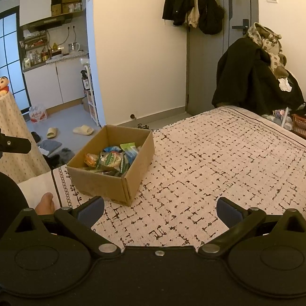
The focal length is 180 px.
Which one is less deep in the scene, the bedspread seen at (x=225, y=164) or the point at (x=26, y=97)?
the bedspread seen at (x=225, y=164)

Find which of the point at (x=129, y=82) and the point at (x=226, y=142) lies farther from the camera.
the point at (x=129, y=82)

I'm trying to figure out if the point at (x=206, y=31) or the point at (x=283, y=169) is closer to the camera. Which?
the point at (x=283, y=169)

